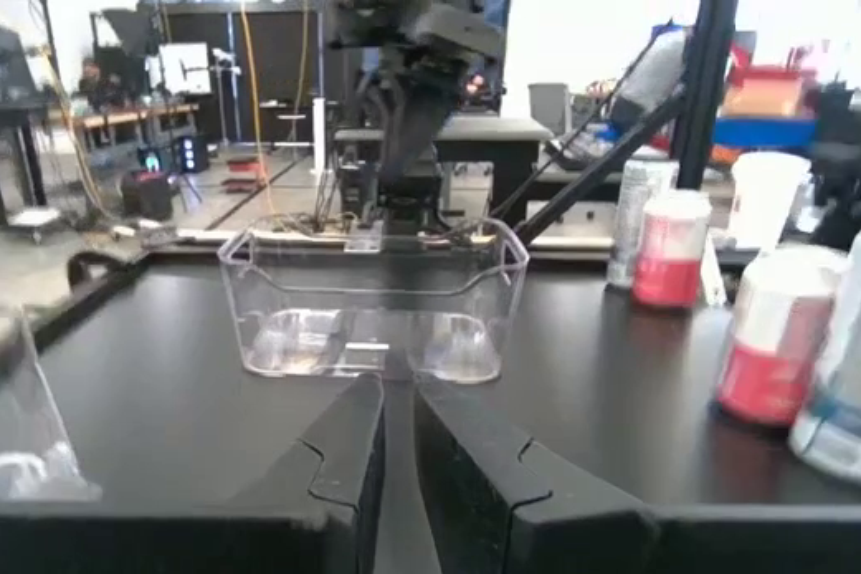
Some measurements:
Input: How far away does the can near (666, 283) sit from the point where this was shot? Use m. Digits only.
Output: 0.604
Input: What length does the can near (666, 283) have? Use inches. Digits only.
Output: 5.2
